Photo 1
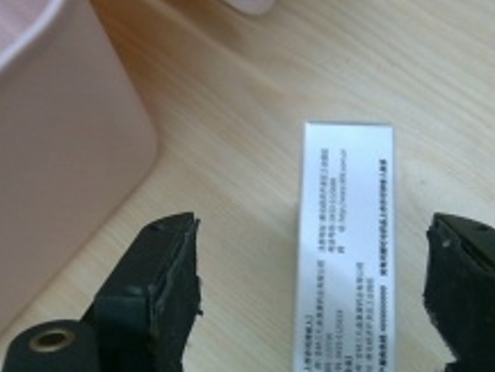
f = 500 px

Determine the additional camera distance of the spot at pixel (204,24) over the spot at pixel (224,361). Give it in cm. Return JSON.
{"estimate_cm": 5.7}
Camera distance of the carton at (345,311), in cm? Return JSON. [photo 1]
{"estimate_cm": 13.9}
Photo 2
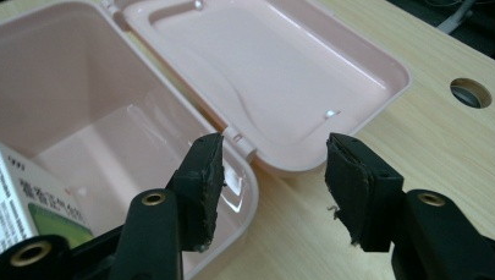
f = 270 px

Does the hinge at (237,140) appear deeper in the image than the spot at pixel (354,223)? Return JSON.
{"estimate": true}
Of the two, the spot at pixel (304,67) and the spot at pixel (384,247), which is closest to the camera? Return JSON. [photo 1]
{"estimate": "spot at pixel (384,247)"}
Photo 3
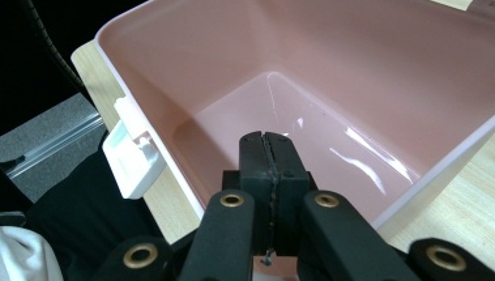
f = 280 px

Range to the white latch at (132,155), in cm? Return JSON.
{"estimate_cm": 14.7}
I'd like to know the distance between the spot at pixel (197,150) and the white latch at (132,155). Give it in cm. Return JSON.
{"estimate_cm": 13.1}
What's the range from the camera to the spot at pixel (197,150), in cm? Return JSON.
{"estimate_cm": 27.7}
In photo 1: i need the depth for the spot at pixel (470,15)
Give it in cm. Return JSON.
{"estimate_cm": 27.3}
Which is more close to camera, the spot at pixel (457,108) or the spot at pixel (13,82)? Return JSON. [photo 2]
{"estimate": "spot at pixel (13,82)"}
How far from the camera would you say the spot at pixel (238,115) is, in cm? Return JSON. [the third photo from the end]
{"estimate_cm": 26.3}
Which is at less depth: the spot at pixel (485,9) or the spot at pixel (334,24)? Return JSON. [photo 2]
{"estimate": "spot at pixel (334,24)"}
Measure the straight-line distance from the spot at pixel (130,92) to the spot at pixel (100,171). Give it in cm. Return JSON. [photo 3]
{"estimate_cm": 26.8}
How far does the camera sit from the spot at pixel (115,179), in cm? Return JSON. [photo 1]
{"estimate_cm": 22.3}
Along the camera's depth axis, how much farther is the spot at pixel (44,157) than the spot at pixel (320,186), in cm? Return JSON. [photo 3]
{"estimate_cm": 95.2}
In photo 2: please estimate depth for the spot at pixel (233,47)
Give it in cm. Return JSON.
{"estimate_cm": 22.9}
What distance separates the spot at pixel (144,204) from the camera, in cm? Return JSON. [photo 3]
{"estimate_cm": 33.3}
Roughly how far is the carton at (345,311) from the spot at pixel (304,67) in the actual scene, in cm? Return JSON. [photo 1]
{"estimate_cm": 16.3}
